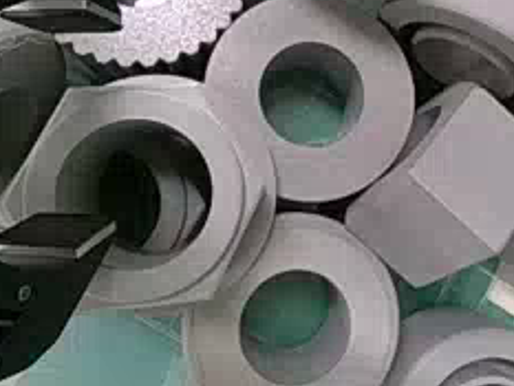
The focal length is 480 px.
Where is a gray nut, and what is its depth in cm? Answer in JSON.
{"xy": [437, 215], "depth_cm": 19.1}
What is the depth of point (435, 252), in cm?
20.3
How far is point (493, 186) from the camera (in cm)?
19.3
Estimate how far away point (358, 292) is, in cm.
21.4
